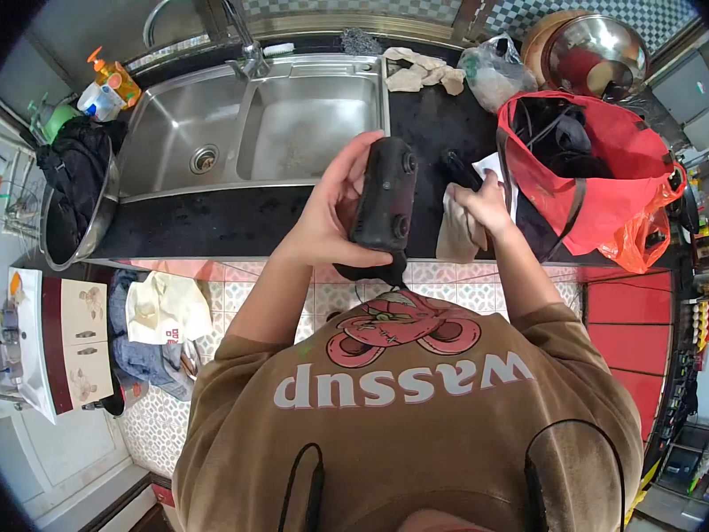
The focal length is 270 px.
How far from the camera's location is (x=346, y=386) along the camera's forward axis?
0.200m

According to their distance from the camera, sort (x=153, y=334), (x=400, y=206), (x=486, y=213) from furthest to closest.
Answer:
(x=153, y=334)
(x=486, y=213)
(x=400, y=206)

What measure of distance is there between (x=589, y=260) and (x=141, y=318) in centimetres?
262.1

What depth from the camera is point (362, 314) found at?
0.319 m

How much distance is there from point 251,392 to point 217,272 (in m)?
1.305

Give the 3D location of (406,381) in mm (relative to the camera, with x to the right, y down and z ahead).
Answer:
(40, 91, 197)

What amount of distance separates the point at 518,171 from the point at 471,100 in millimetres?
237

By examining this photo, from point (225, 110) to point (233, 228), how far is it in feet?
1.723

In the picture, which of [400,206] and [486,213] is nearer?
[400,206]

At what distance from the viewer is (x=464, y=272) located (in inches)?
54.88

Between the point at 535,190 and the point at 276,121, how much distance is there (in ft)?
2.181

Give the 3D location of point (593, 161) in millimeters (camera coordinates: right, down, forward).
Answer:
(525, -237, 390)

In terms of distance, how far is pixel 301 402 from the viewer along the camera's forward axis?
0.191m

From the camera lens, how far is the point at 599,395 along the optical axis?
148 millimetres

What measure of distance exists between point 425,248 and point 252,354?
373mm

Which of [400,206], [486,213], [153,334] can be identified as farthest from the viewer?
[153,334]

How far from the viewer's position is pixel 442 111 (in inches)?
21.90

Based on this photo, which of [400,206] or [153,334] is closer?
[400,206]

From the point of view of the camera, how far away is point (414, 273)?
136.4cm

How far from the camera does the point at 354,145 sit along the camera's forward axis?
23.4 centimetres

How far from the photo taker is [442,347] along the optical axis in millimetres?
211

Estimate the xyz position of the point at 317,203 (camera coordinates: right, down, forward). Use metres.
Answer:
(-0.036, -0.061, 0.257)
